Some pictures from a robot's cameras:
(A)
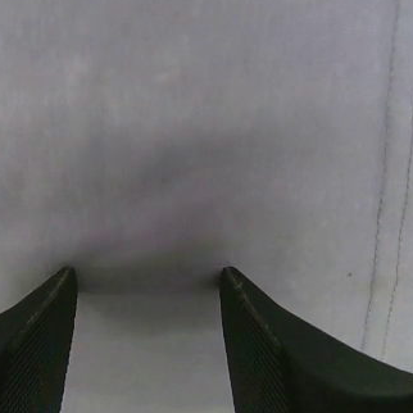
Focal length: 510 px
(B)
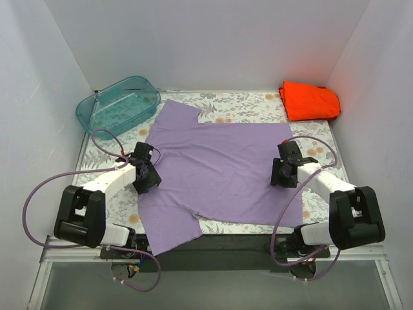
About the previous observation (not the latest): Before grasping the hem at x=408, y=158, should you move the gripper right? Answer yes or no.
yes

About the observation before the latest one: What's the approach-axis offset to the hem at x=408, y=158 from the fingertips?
about 1.6 centimeters

